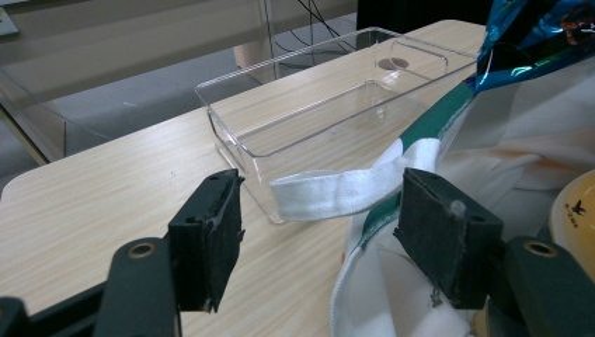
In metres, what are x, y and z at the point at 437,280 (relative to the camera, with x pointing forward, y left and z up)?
(0.079, -0.037, -0.029)

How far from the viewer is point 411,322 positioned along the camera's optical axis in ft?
0.608

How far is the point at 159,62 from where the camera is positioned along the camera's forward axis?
4.564ft

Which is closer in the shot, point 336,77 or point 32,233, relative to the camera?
point 32,233

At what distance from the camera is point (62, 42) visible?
116.6 cm

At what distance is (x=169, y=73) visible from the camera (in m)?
2.184

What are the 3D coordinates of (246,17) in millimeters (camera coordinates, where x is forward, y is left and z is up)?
(1486, 243, 738)

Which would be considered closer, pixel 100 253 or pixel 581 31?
pixel 581 31

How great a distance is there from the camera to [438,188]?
0.085 m

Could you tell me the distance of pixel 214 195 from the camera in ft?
0.275

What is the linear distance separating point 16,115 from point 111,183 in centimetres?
129.4

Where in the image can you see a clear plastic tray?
[316, 106]

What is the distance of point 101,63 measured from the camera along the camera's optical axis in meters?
1.272

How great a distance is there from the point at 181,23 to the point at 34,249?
1326 mm

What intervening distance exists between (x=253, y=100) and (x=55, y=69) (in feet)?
3.978

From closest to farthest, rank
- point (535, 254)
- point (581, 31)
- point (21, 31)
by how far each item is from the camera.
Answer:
point (535, 254), point (581, 31), point (21, 31)

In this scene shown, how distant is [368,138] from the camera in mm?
336

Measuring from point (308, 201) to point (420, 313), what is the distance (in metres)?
0.101
